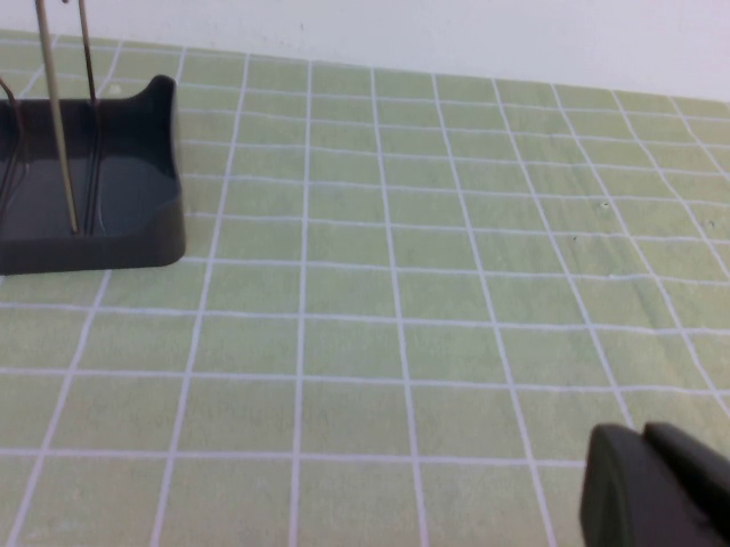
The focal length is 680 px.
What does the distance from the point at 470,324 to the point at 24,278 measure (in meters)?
0.22

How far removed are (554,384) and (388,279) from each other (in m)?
0.10

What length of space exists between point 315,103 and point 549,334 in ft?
0.85

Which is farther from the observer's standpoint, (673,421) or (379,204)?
(379,204)

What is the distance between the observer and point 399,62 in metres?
0.56

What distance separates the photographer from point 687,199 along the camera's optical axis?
0.45 m

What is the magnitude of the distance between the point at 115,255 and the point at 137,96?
0.14m

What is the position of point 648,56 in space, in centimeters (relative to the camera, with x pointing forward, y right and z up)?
(55.2, 23.1, 18.9)

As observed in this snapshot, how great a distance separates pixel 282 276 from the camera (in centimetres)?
35.8

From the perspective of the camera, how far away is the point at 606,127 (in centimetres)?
52.1

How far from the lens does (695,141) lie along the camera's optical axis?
0.52 m

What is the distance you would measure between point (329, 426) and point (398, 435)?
0.097 ft

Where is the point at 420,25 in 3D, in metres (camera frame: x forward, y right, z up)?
(0.538, 0.048, 0.208)

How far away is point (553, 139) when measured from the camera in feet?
1.63

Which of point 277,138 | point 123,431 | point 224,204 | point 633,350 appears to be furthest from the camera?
point 277,138

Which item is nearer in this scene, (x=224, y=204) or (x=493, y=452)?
(x=493, y=452)

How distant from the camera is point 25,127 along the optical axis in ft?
1.41

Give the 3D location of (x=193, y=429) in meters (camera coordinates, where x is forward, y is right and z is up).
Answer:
(0.282, -0.068, -0.056)

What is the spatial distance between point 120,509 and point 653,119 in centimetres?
47.5

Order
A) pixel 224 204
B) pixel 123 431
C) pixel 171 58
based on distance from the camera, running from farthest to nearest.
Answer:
1. pixel 171 58
2. pixel 224 204
3. pixel 123 431

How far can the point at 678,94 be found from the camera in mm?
573

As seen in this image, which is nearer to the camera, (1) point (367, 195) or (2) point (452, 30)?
(1) point (367, 195)

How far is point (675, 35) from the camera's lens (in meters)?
0.54
